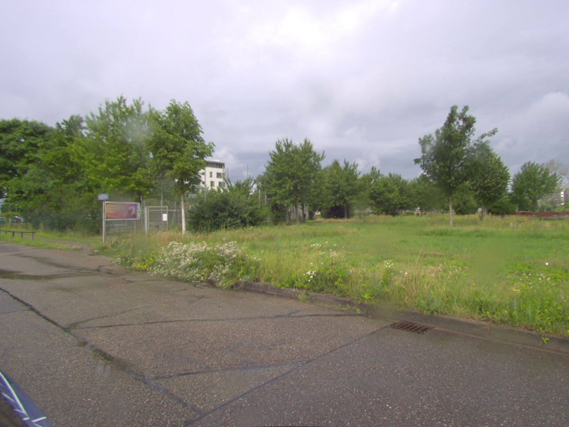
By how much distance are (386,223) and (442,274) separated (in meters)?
29.9

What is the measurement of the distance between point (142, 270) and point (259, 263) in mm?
4416

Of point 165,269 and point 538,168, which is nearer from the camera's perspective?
point 165,269

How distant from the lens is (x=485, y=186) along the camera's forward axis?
36.4m

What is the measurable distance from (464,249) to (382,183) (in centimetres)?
5744

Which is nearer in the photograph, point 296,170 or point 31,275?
point 31,275

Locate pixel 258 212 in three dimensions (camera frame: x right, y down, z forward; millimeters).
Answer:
(-1707, -90, 23473)

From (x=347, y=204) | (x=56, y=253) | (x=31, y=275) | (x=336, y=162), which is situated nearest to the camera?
(x=31, y=275)

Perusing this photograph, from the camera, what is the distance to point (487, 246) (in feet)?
43.9

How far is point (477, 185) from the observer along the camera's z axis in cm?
3676

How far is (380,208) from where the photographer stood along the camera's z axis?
6671 centimetres

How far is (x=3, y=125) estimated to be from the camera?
45011mm

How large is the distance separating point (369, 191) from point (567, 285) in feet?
160

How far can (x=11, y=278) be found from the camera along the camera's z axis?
9.12 metres

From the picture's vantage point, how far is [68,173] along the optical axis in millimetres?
34397

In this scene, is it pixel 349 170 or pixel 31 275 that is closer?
pixel 31 275

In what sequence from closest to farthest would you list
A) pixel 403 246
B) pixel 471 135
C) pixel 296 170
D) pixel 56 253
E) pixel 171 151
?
pixel 403 246
pixel 56 253
pixel 171 151
pixel 471 135
pixel 296 170

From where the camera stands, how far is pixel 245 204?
2113 centimetres

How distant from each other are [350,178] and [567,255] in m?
42.2

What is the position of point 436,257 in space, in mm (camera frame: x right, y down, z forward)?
(4659, 1300, 10792)

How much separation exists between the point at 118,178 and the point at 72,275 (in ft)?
49.9

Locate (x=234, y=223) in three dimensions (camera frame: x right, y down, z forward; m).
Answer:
(-2.82, 0.53, 20.02)

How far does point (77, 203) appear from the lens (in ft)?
83.5
